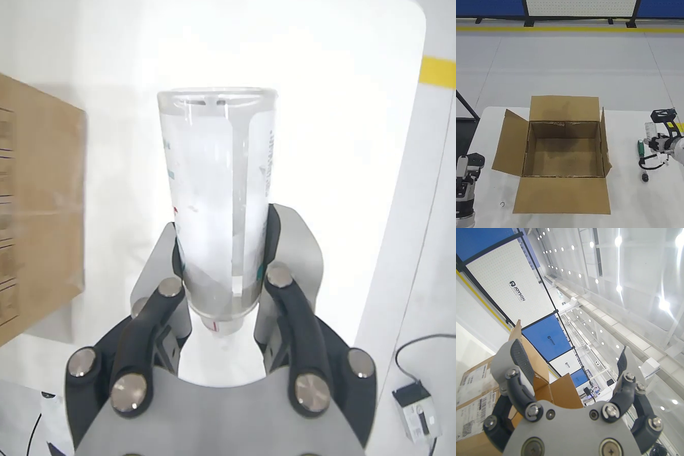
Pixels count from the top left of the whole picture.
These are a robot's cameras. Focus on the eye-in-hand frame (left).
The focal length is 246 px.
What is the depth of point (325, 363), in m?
0.063
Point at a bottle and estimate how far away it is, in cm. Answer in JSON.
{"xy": [220, 185], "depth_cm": 7.9}
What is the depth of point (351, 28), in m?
0.258
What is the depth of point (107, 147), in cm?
29.9
